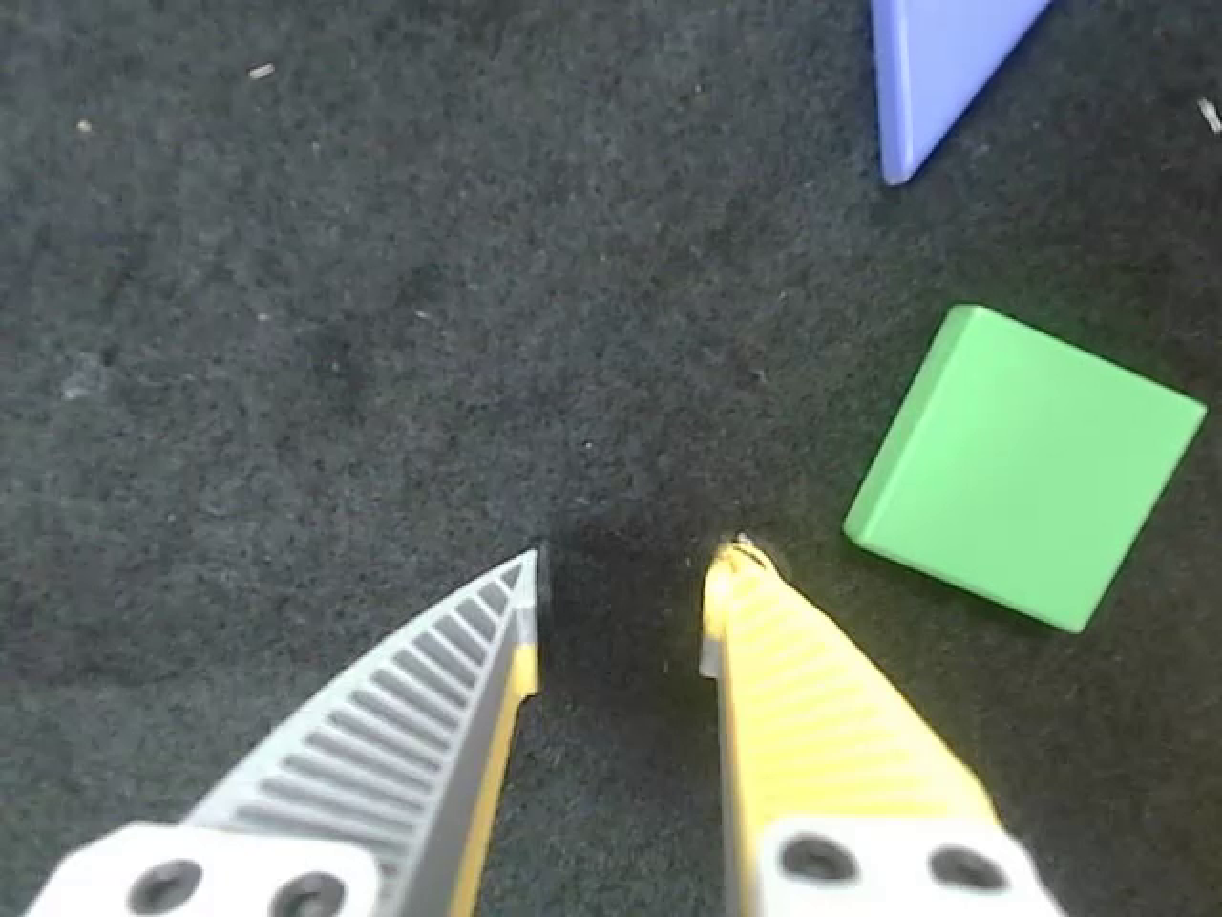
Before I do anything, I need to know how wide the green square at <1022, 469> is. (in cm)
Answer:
about 3.9cm
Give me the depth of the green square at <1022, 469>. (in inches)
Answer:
about 5.0in
